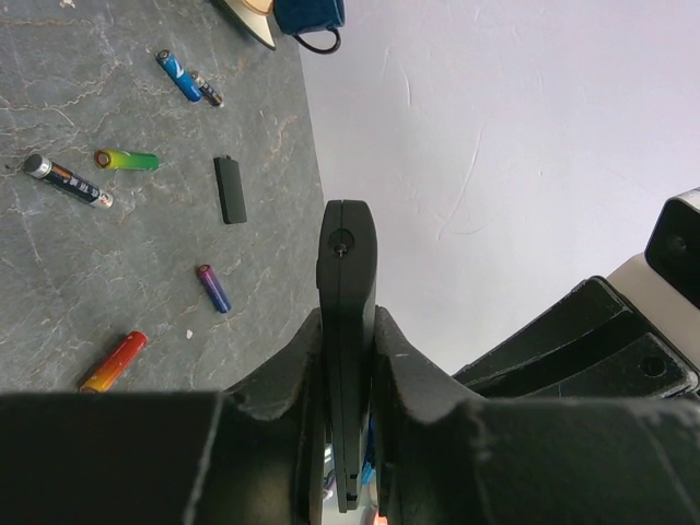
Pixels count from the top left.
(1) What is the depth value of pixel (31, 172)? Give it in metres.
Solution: It's 0.184 metres away.
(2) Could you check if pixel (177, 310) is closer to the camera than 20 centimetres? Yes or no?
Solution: No.
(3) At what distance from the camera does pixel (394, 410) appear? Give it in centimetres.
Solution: I'd say 7.0 centimetres.
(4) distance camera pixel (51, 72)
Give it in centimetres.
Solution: Its depth is about 20.6 centimetres.
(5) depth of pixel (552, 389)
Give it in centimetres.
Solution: 17.3 centimetres or so.
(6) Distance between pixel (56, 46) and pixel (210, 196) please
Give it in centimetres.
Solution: Roughly 14.9 centimetres in a straight line.
